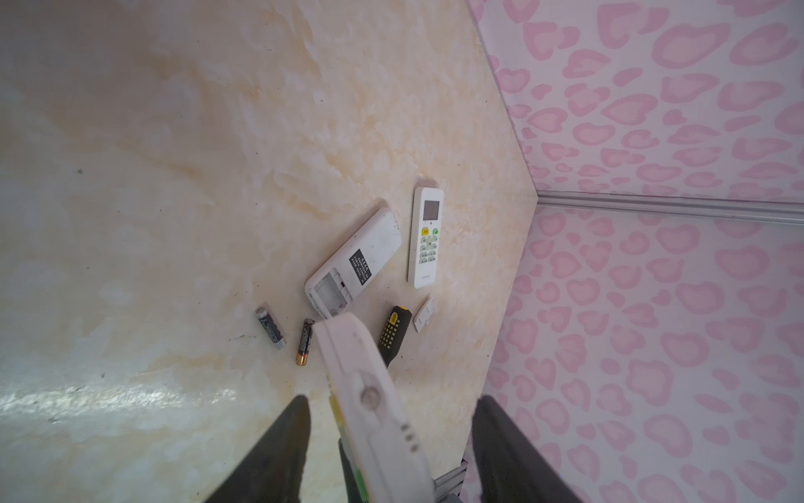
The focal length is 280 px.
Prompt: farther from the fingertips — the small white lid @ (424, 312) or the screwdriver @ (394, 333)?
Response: the small white lid

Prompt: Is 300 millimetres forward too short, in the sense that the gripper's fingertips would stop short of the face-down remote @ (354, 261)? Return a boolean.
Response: false

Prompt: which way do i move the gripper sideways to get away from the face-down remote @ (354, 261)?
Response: right

